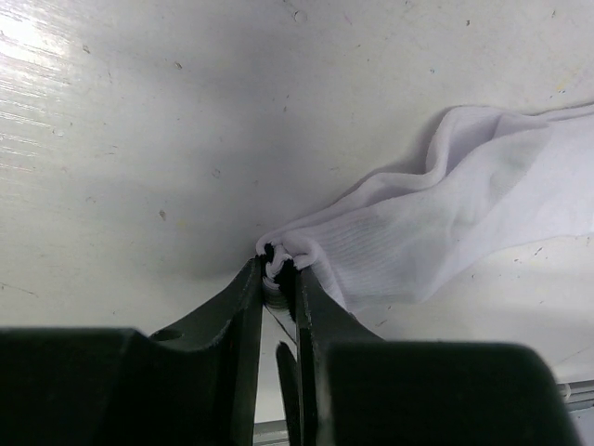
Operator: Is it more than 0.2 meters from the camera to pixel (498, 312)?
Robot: Yes.
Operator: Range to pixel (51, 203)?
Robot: 0.113 meters.
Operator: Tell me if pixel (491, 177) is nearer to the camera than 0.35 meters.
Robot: Yes.
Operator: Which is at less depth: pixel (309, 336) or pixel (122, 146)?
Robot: Pixel (309, 336).
